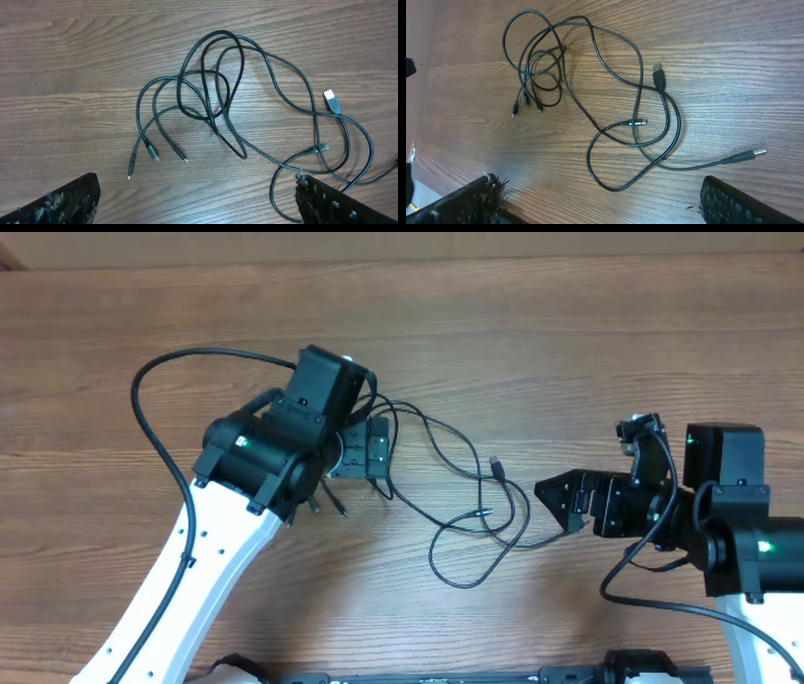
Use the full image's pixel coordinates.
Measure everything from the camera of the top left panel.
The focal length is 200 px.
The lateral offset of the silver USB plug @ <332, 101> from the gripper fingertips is 22 cm to the right.
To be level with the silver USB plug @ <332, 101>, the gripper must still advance 24 cm.
